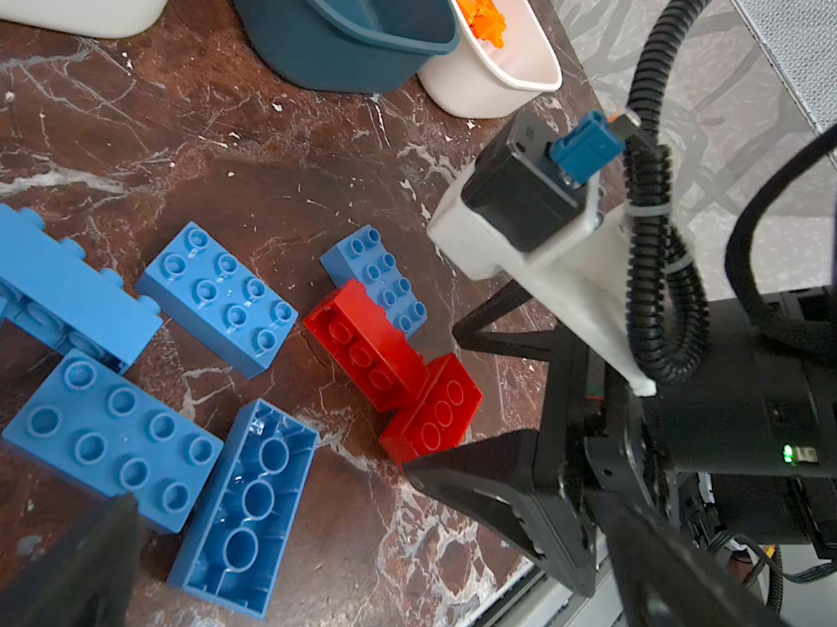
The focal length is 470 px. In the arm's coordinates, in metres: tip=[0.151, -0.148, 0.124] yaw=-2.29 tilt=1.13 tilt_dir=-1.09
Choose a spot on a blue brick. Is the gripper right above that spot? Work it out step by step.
Blue brick: pixel (227, 563)
Where the gripper would land: (191, 540)
Offset right in the image ~ 0.012 m
Offset up in the image ~ -0.006 m
Image right, in the arm's axes = (cos(yaw), sin(yaw)) = (cos(-2.29), sin(-2.29)) = (-0.659, -0.752)
Image up, in the arm's axes = (-sin(yaw), cos(yaw)) = (0.752, -0.659)
Move = offset right * image right + offset up * image up = 0.012 * (-0.659, -0.752) + (-0.006) * (0.752, -0.659) = (-0.012, -0.005) m
Goal = tip + move = (0.151, -0.148) + (-0.012, -0.005) = (0.139, -0.153) m
Length of the move = sqrt((-0.012)**2 + (-0.005)**2) = 0.013 m
Lined up (within 0.02 m)? 0.013 < 0.02, so yes
